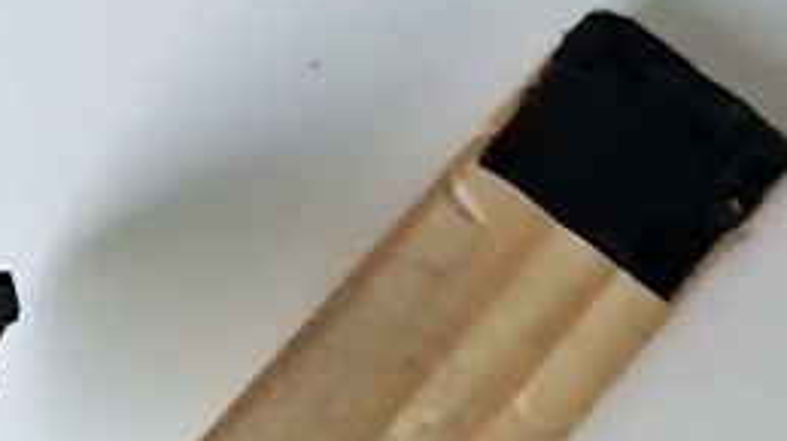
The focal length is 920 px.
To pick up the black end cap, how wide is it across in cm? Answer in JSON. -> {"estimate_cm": 2.5}
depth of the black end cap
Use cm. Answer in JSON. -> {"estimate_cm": 9.6}
